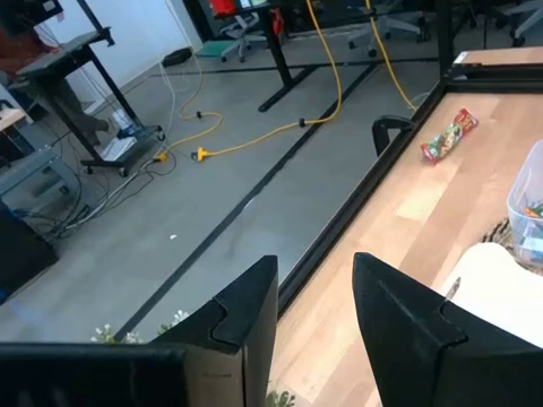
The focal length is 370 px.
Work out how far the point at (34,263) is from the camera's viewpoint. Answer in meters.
2.652 m

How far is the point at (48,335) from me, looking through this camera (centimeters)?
207.7 cm

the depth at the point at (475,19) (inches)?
113.9 in

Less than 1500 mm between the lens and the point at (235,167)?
Nope

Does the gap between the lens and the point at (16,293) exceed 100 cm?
Yep

